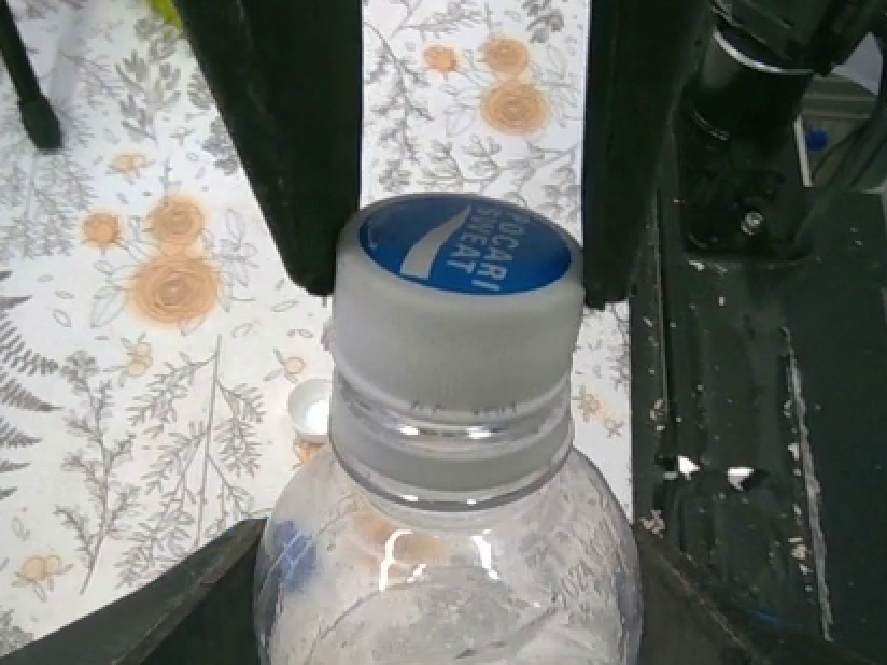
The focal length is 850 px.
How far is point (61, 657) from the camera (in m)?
0.087
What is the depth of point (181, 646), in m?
0.098
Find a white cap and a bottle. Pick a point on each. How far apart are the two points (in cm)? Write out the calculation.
White cap: pixel (457, 285), depth ≈ 9.0 cm
Bottle: pixel (446, 605), depth ≈ 11.0 cm
Difference in the image plane ≈ 3.8 cm
Depth difference = 11.0 - 9.0 = 2.0 cm
Total distance = sqrt(difference in the image plane^2 + depth difference^2) = sqrt(3.8^2 + 2.0^2) = 4.3 cm
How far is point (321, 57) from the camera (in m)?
0.079
